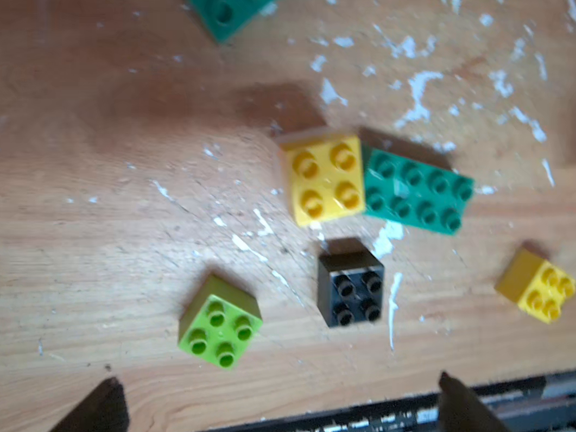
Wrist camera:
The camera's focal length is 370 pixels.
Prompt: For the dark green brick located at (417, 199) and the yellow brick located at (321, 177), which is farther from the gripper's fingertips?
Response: The dark green brick

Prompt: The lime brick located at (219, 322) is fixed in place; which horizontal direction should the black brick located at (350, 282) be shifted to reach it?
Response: Left

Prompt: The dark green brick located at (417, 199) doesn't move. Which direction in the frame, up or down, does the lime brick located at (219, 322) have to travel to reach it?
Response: Up

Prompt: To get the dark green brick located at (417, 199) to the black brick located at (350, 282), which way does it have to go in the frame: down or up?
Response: Down

